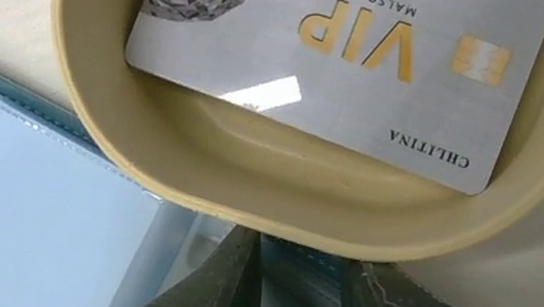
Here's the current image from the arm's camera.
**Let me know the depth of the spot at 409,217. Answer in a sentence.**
Relative to the camera, the spot at 409,217 sits at a depth of 5.1 inches.

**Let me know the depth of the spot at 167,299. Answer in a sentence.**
Relative to the camera, the spot at 167,299 sits at a depth of 3.8 inches.

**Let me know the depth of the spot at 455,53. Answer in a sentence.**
Relative to the camera, the spot at 455,53 sits at a depth of 5.3 inches.

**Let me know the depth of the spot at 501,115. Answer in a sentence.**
Relative to the camera, the spot at 501,115 sits at a depth of 5.1 inches.

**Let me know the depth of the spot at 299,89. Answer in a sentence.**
Relative to the camera, the spot at 299,89 sits at a depth of 5.6 inches.

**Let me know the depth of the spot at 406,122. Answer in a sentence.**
Relative to the camera, the spot at 406,122 sits at a depth of 5.4 inches.

